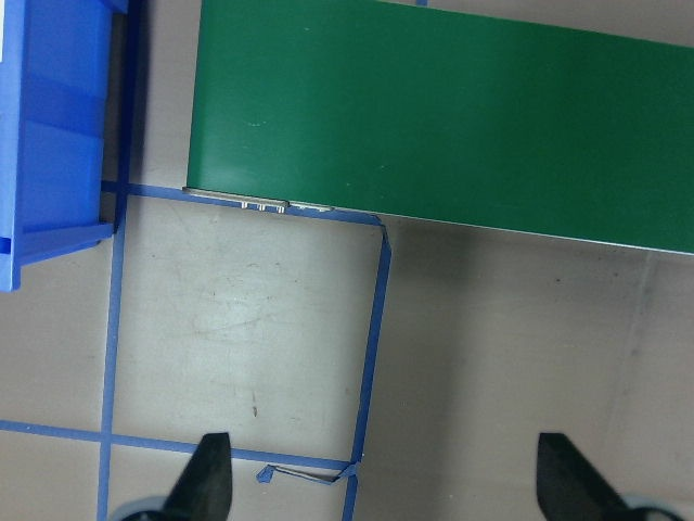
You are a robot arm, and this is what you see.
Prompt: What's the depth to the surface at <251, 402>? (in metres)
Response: 0.477 metres

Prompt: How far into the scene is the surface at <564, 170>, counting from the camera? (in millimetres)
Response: 379 millimetres

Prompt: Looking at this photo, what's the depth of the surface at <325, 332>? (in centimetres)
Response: 46.7 centimetres

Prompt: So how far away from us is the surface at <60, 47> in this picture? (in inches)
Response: 13.8 inches

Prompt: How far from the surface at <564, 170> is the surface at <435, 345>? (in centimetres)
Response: 19.2 centimetres

